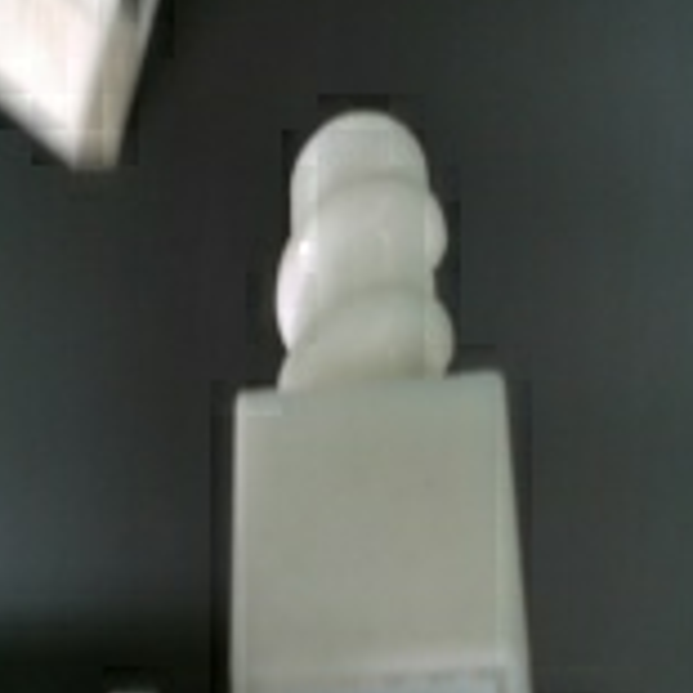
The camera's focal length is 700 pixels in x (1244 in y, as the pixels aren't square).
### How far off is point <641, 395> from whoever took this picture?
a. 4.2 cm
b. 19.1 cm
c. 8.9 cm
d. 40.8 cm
b

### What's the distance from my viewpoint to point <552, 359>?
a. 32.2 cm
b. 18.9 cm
b

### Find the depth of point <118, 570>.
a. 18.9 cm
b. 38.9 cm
a

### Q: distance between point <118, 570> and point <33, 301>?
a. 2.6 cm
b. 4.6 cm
b

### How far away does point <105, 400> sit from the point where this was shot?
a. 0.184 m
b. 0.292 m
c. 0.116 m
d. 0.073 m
a

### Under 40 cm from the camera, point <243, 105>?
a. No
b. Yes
b

